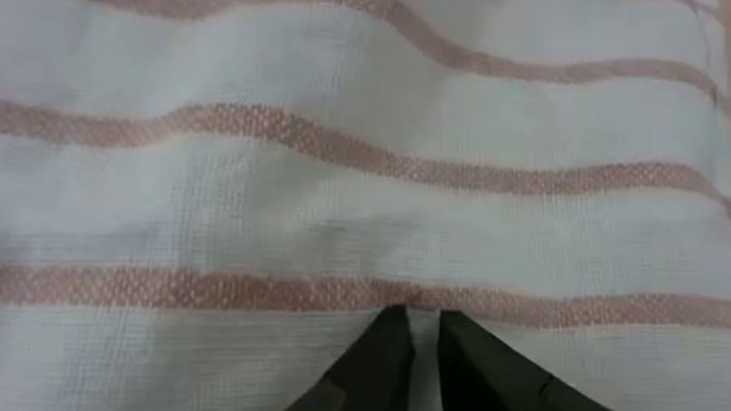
[INFO] camera range to point 101,306 (centimetres): 8.6
[INFO] estimated 3D distance, point 522,66 to point 319,274 (centimetres): 7.2
[INFO] real distance point 207,389 to point 511,74 (centimetres): 9.6
[INFO] point 511,74 distance from lens (centimetres): 12.5
